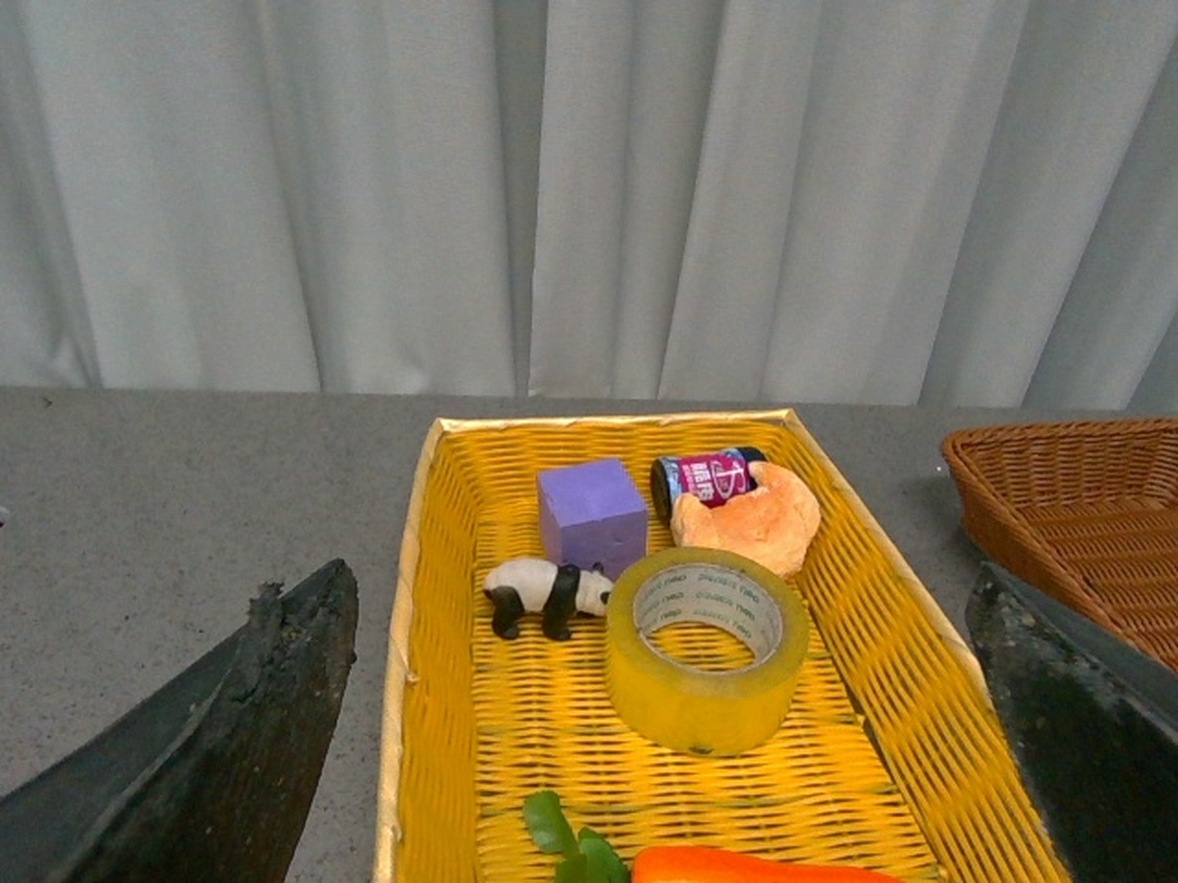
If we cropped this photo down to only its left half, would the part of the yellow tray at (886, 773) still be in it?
no
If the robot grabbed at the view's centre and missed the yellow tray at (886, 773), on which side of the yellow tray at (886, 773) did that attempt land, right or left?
left
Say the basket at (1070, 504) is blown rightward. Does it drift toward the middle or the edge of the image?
the edge
